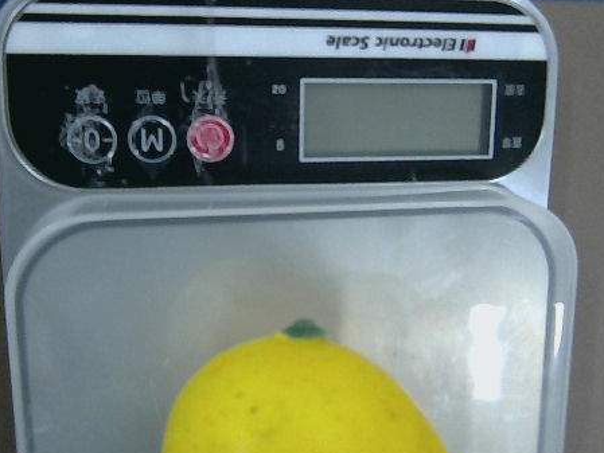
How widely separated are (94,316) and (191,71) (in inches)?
2.86

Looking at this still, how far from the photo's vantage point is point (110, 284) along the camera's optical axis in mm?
171

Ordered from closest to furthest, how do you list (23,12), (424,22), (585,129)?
(23,12) → (424,22) → (585,129)

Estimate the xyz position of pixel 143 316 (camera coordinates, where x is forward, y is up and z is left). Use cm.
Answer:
(17.5, -2.5, 4.5)

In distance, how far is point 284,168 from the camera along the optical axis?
0.569 ft

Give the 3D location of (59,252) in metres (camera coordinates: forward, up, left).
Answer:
(0.167, -0.007, 0.065)

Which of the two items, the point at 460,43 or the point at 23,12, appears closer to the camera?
the point at 23,12

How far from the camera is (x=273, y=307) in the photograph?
18.2cm

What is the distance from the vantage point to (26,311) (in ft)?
0.554

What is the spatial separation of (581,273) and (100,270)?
0.157m

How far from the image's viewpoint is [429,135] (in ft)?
0.593

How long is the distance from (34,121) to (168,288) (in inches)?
2.26

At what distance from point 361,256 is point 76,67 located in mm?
94

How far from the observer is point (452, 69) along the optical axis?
6.97 inches

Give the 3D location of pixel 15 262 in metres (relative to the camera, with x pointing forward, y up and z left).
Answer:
(0.165, -0.010, 0.077)

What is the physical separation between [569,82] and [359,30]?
7.6cm

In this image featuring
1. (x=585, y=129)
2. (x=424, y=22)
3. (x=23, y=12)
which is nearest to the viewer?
(x=23, y=12)

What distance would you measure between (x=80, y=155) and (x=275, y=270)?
2.46 inches

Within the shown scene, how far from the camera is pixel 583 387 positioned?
227mm

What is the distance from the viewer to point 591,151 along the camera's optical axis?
0.207m

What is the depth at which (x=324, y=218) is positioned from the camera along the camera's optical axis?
0.179 metres

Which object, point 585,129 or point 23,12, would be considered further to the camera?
point 585,129
